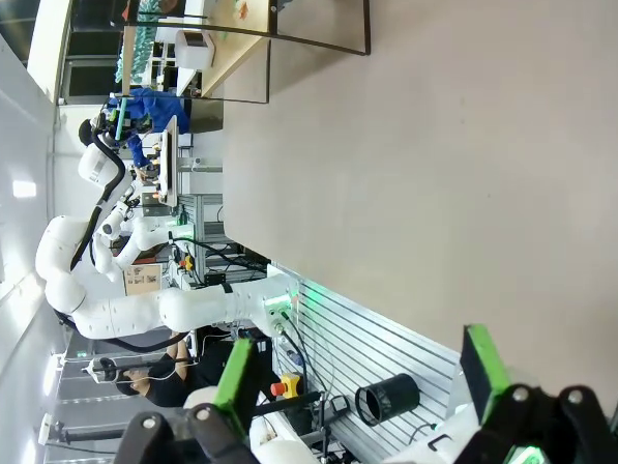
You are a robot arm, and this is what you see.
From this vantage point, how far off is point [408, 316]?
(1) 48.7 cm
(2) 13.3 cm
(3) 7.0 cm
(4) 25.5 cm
(1)
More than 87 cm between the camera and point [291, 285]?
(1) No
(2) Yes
(2)
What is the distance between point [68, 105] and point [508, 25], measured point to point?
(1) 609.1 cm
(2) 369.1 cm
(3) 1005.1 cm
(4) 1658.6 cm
(1)
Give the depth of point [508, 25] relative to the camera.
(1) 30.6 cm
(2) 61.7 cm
(1)
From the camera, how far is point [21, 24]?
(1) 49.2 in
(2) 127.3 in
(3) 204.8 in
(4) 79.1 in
(2)
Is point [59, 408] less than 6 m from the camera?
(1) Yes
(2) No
(1)
